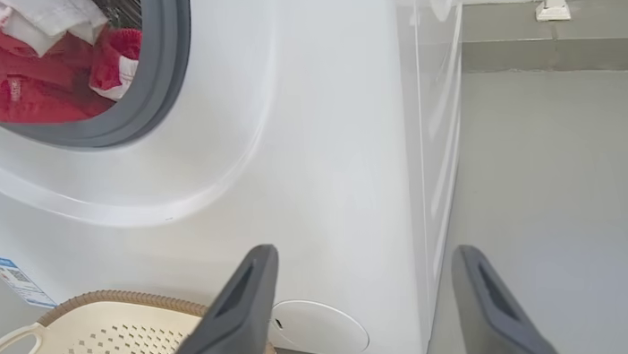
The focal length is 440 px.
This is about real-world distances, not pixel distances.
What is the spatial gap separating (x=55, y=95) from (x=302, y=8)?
0.781 ft

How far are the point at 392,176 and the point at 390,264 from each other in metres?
0.086

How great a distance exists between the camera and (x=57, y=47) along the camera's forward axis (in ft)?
1.110

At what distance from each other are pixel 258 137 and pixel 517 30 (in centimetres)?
76.5

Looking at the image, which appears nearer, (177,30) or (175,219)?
(177,30)

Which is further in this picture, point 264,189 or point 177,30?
point 264,189

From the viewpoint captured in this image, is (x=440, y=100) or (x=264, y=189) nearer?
(x=264, y=189)

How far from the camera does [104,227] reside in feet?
1.373

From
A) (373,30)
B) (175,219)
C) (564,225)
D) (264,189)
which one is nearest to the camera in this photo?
(373,30)

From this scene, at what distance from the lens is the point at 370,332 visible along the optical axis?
1.289 feet

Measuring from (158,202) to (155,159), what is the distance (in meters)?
0.046

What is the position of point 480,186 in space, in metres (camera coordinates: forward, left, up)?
(0.636, -0.248, -0.014)

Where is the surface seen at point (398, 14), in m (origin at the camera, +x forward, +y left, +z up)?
(0.212, -0.041, 0.079)

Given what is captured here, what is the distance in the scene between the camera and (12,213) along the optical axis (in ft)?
1.509

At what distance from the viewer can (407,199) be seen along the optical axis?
27.9cm

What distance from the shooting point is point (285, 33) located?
234 mm

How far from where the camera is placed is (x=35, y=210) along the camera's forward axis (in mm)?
440

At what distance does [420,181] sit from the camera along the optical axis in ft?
0.973

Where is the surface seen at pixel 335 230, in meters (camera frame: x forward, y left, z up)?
(0.320, -0.015, -0.039)

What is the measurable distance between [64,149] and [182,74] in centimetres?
16.7

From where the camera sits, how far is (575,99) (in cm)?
75.5

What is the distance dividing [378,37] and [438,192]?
235 millimetres

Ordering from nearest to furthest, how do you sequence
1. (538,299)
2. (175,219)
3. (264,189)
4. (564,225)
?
(264,189), (175,219), (538,299), (564,225)
